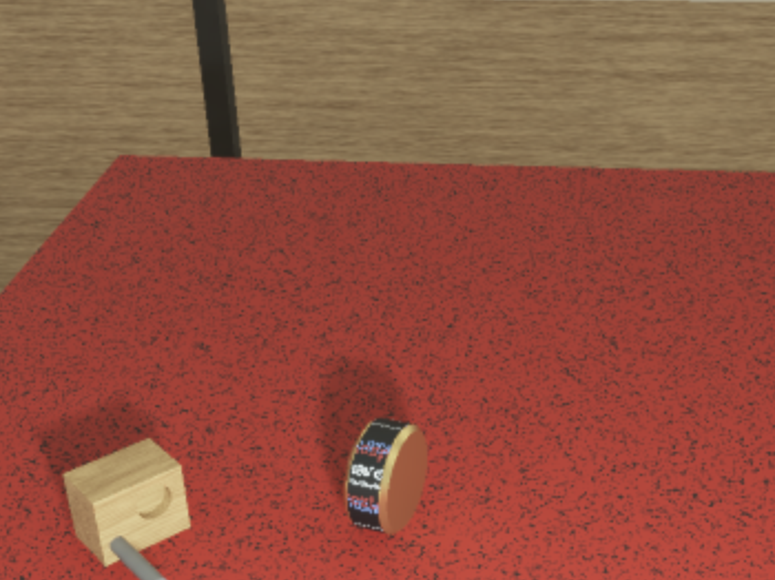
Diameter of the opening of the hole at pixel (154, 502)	2.9 cm
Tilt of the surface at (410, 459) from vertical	0°
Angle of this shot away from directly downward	63°
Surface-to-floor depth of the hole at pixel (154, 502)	1.1 cm
